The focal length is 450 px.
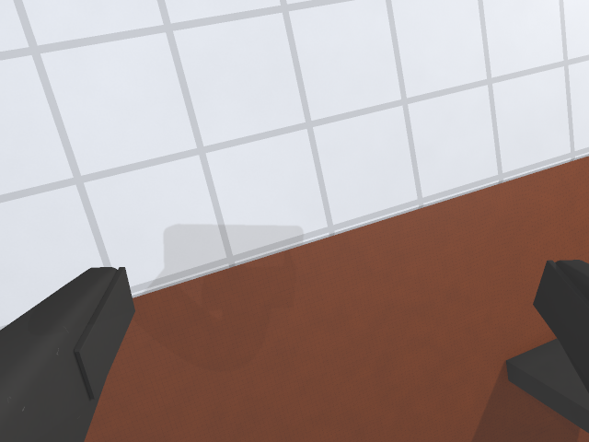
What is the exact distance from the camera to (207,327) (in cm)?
107.2

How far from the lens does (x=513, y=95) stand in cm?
27.7

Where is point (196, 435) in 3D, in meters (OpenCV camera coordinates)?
(-0.239, 0.522, 1.107)

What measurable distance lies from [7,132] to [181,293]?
87.5 cm

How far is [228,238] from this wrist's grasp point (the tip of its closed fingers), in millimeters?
144

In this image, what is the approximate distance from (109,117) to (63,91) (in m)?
0.02

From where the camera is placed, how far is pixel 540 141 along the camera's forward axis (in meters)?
0.29

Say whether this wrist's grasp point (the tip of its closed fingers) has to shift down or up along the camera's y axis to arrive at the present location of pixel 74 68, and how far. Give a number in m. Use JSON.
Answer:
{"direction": "up", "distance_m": 0.083}

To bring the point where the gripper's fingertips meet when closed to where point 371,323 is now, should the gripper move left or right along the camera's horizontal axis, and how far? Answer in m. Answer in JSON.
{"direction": "right", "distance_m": 0.195}

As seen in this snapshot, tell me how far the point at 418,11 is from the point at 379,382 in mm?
1154

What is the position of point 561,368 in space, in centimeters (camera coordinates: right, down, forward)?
(75.2, 41.5, 127.7)

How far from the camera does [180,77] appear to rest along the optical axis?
21.8cm

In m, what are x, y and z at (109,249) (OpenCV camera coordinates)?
(-0.090, 0.014, 0.220)

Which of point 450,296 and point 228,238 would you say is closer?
point 228,238

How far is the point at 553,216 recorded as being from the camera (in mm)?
1339

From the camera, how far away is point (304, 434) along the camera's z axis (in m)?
1.20

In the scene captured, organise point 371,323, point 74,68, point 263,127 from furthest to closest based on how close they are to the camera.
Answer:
point 371,323 → point 263,127 → point 74,68

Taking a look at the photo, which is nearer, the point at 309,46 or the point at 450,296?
the point at 309,46

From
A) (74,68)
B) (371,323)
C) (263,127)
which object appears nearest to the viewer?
(74,68)

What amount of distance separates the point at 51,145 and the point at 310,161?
125 millimetres

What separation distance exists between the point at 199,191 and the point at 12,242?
0.09 meters

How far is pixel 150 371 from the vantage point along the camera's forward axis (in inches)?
41.24

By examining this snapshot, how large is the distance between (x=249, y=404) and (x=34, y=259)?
3.369ft

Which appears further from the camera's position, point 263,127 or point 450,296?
point 450,296

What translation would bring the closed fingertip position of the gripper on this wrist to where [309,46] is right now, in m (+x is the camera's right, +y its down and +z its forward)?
(-0.001, -0.104, 0.134)

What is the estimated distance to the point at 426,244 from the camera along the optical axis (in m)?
1.22

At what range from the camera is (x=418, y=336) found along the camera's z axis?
126.0cm
